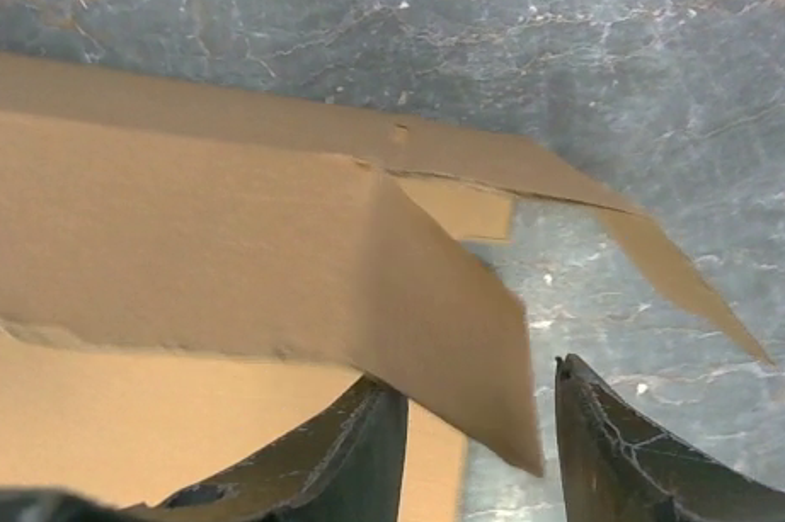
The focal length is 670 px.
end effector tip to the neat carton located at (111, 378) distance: 28.0 centimeters
